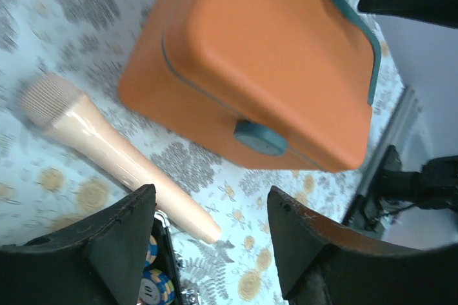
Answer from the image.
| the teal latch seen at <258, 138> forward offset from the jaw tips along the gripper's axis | 6.8 cm. |
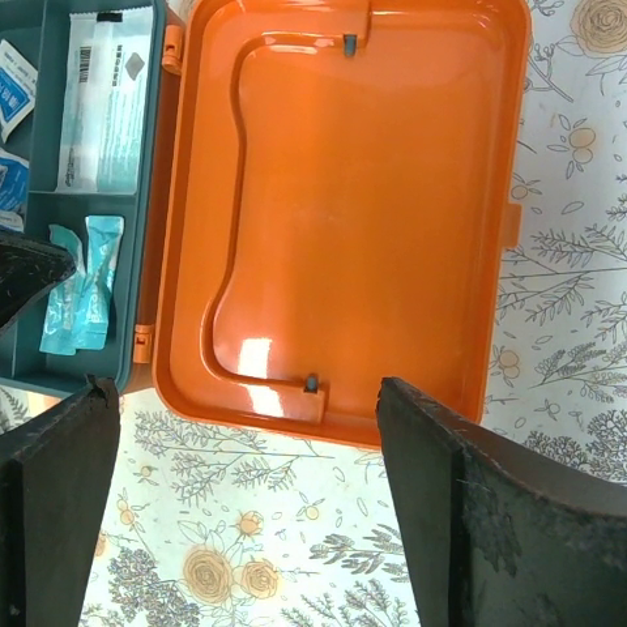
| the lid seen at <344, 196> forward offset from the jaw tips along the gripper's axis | 14.9 cm. |
